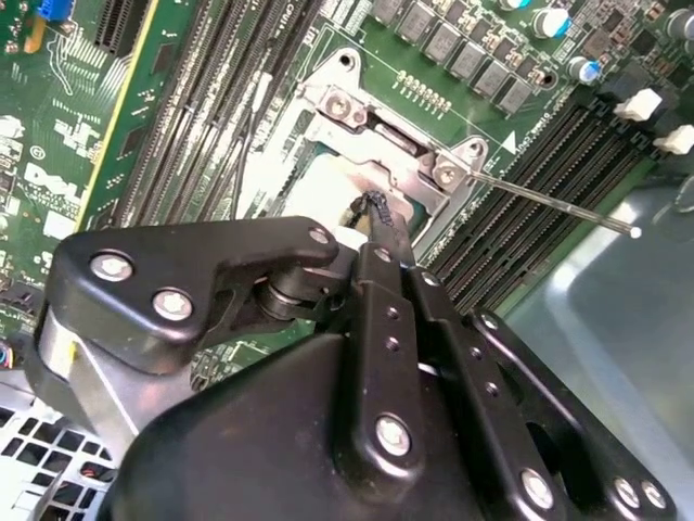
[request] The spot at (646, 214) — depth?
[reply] 6.4 inches
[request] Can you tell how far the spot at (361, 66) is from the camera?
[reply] 5.7 inches
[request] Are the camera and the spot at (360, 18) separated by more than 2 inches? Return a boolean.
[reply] True
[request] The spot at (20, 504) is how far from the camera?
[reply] 8.4 inches
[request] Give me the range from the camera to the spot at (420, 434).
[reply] 2.6 inches
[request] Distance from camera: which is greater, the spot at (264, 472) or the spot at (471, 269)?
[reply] The spot at (471, 269)
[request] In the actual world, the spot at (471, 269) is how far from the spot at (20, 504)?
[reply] 9.7 inches
